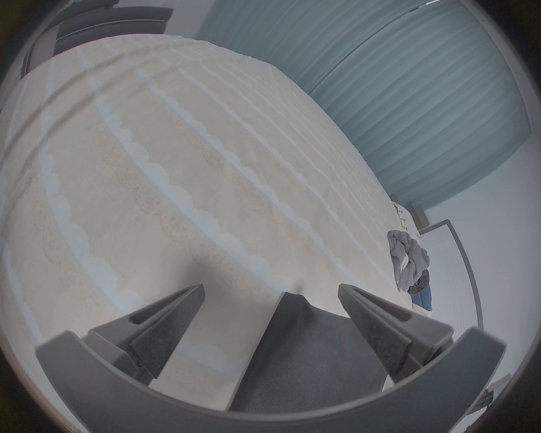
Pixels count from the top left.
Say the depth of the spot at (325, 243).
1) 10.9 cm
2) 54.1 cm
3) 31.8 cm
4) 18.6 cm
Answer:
4
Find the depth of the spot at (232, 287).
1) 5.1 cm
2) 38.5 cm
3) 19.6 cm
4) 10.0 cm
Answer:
4
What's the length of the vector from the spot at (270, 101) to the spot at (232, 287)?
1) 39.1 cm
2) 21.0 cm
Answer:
1
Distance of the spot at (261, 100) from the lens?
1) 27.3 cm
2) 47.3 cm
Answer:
1
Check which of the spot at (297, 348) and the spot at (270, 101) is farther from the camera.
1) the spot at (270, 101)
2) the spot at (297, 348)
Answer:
1
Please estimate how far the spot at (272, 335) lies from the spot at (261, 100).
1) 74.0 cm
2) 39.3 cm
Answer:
2
